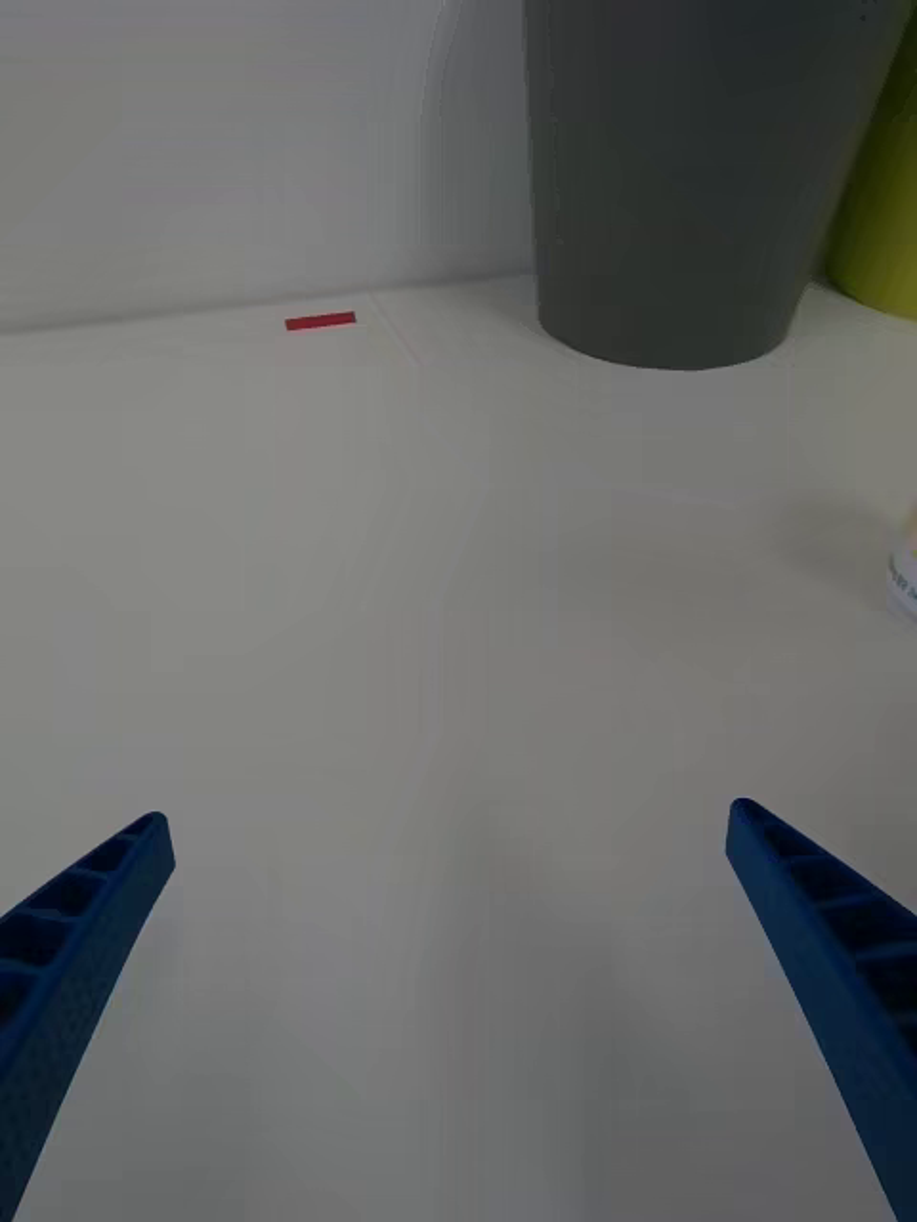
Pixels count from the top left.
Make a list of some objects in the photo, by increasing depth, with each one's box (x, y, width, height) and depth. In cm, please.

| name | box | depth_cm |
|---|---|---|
| gray pot | [527, 0, 384, 369] | 35.0 |
| red tape strip | [285, 311, 72, 21] | 49.3 |

